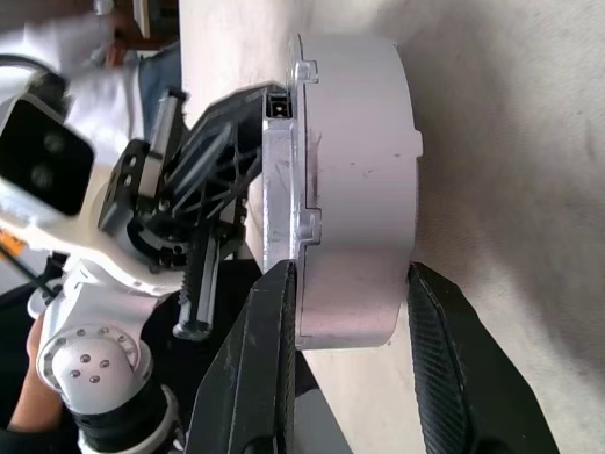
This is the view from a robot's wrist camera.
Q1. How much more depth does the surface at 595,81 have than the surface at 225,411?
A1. About 21mm.

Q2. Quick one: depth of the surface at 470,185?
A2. The camera is 119mm from the surface at 470,185.

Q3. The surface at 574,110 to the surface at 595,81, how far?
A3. Approximately 6mm.

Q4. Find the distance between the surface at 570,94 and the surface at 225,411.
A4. Close to 86mm.

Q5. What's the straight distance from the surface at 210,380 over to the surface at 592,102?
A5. About 85mm.

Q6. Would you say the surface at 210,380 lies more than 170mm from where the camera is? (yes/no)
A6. no

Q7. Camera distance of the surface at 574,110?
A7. The depth is 90mm.

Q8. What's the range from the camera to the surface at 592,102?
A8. About 86mm from the camera.

